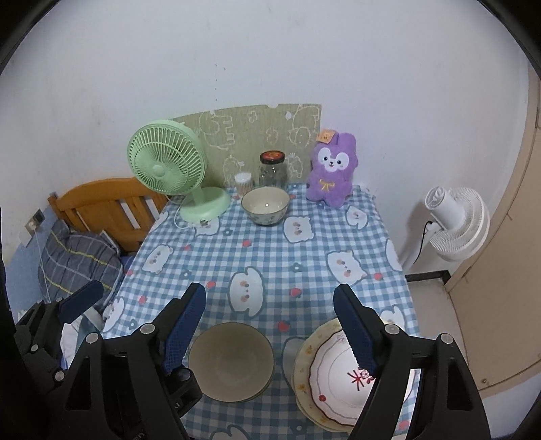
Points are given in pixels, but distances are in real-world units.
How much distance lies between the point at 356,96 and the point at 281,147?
0.951 ft

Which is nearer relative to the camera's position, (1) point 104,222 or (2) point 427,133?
(2) point 427,133

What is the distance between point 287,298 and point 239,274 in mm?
123

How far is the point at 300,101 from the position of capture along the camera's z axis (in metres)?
0.51

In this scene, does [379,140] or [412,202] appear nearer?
[379,140]

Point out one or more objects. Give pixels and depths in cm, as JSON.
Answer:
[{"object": "yellow-rimmed plate", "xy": [304, 348], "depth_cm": 29.5}, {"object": "plain beige bowl", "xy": [232, 360], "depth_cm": 28.0}, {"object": "patterned bowl", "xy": [265, 204], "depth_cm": 58.0}]

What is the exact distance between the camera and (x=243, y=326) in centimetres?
29.0

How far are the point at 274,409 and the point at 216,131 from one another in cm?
71.1

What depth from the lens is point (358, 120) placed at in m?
0.53

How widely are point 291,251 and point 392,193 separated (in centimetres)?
50.5

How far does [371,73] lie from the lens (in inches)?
16.18

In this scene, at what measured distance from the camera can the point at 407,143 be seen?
546 mm

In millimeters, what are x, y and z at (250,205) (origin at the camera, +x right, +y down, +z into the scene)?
(-51, -72, 561)

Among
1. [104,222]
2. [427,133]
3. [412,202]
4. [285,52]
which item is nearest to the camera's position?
[285,52]

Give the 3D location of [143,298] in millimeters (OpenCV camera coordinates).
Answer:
(-303, 159, 421)

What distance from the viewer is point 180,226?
0.60m

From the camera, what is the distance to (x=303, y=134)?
0.58m

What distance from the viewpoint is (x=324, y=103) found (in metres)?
0.50
